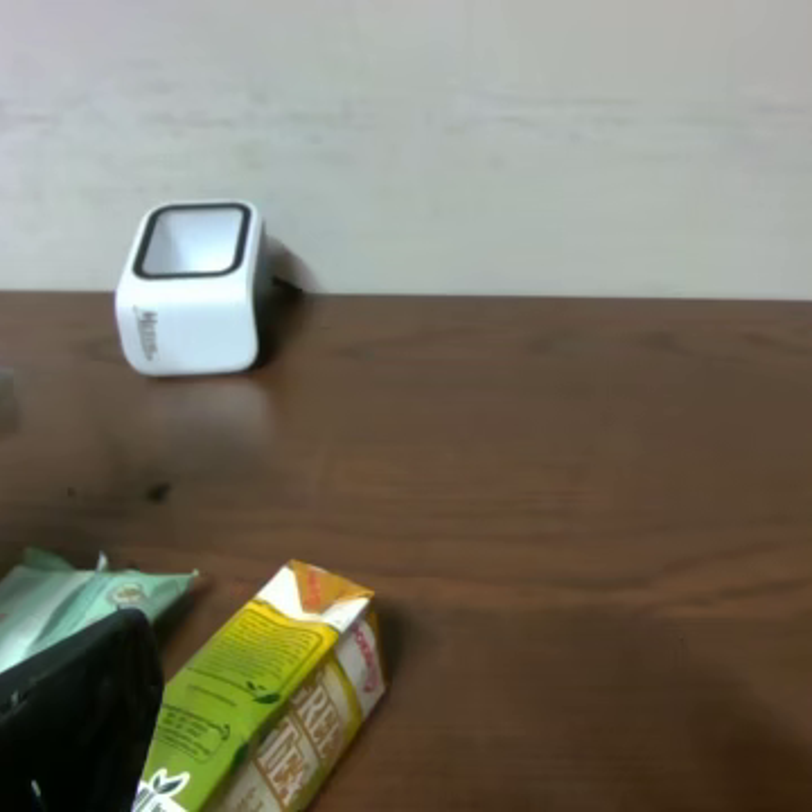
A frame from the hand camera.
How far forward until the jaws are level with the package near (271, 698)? About 0.085 m
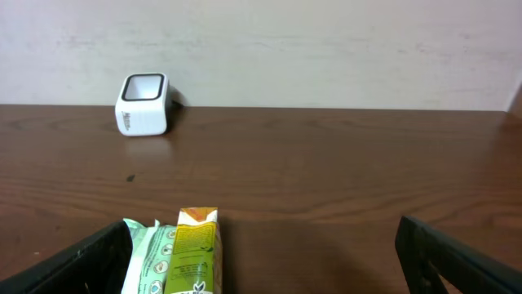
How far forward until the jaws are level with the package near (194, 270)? About 0.069 m
